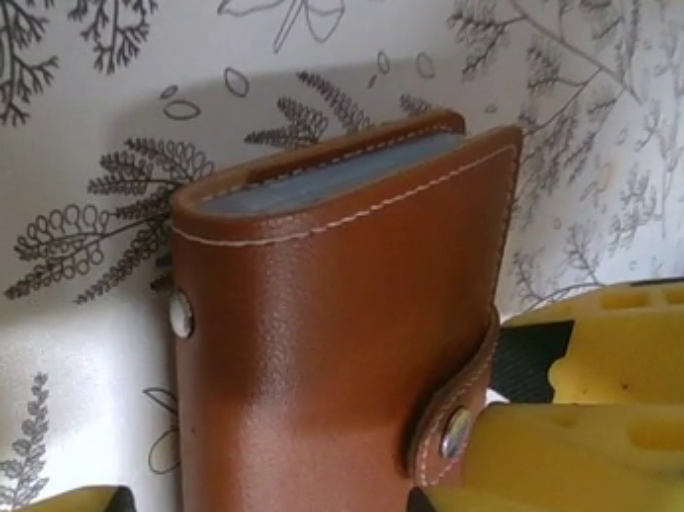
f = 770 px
[INFO] pixel (305, 342) z distance from camera: 106 mm
[INFO] pixel (22, 180) camera distance: 87 mm
[INFO] depth reading for pixel (145, 174): 101 mm
[INFO] pixel (406, 372) depth: 129 mm
[INFO] pixel (109, 84) distance from pixel (408, 107): 66 mm
[INFO] excess range of pixel (408, 107) relative to pixel (50, 327): 49 mm
[INFO] depth reading for pixel (109, 84): 92 mm
